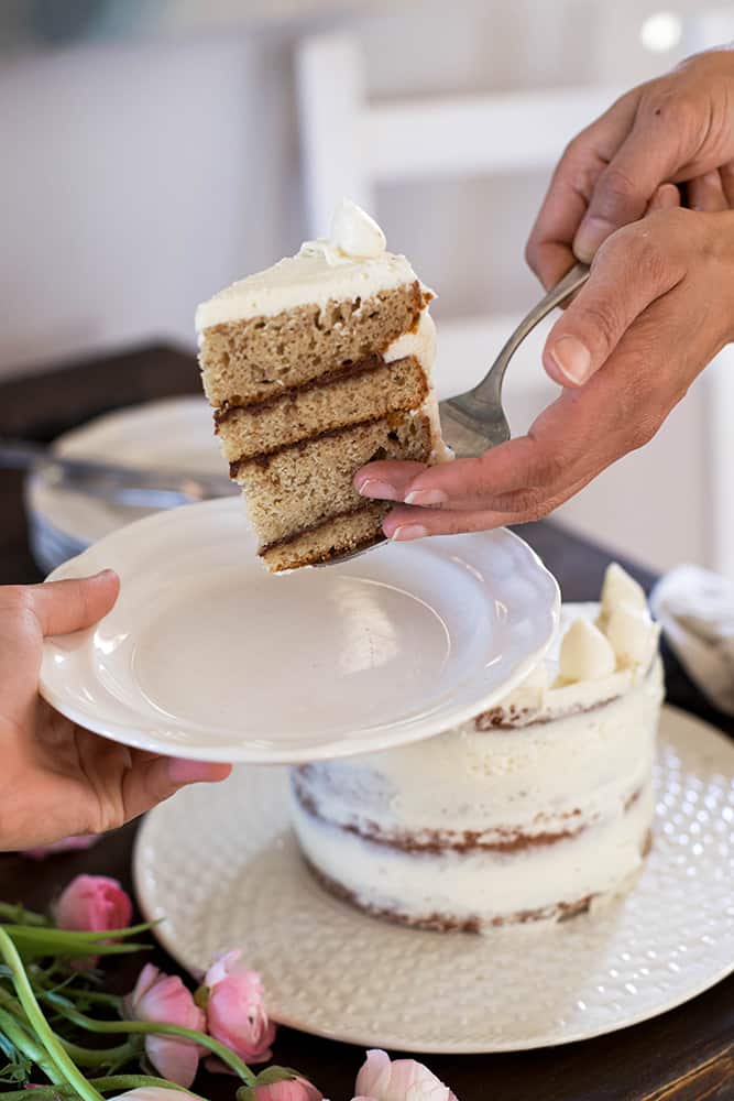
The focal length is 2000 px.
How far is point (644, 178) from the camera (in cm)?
82.9
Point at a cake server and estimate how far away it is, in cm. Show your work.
Location: (484, 400)
Edge pixels: (335, 565), (585, 265)
Size in the image = sqrt((585 - 335)^2 + (565 - 265)^2) = 391 px
Real size: about 15.0 cm
Depth = focal length * real size / size in the image = 2000 * 15.0 / 391 = 76.7 cm
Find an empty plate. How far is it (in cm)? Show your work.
Location: (296, 640)
Edge pixels: (45, 653), (556, 622)
Size in the image = sqrt((556 - 45)^2 + (653 - 622)^2) = 512 px
Real size: about 18.2 cm
Depth = focal length * real size / size in the image = 2000 * 18.2 / 512 = 71.1 cm
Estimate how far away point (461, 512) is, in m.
0.709
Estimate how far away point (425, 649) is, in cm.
70.7
